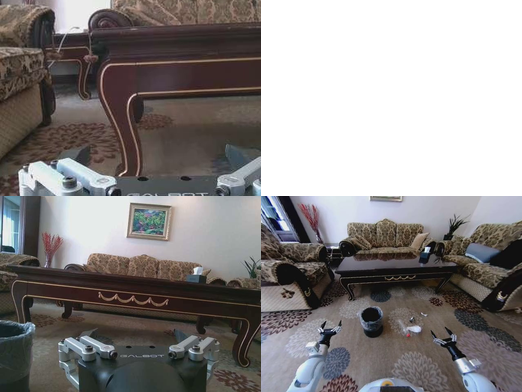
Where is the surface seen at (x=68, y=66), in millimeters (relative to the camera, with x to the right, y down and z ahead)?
(-586, -304, 2813)

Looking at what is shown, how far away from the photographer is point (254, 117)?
63.75 inches

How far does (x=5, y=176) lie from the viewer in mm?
1106

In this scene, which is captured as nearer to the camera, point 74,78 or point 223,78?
point 223,78

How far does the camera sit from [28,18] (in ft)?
4.781

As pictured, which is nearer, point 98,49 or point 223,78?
point 223,78

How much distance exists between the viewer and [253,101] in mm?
1946

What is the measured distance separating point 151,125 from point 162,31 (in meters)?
0.837

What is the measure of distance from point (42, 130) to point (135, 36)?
974mm

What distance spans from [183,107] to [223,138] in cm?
59.0

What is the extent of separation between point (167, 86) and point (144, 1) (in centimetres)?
143.7

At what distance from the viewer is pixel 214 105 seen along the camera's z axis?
1896mm

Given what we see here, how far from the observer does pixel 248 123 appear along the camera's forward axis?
152.6 centimetres

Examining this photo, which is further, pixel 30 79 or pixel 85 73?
pixel 85 73

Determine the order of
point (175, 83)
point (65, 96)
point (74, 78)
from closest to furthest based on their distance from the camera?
point (175, 83) → point (65, 96) → point (74, 78)

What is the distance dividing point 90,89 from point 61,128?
843mm

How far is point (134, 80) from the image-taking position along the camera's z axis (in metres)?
0.887

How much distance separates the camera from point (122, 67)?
2.877 feet

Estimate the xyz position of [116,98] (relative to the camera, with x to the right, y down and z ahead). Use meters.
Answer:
(-0.042, 0.000, 0.905)

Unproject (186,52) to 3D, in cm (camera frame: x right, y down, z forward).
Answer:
(16.6, -13.4, 85.8)

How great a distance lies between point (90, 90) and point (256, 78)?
1635 millimetres

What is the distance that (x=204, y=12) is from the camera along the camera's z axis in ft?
8.389

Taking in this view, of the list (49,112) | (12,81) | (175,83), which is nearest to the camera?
(175,83)
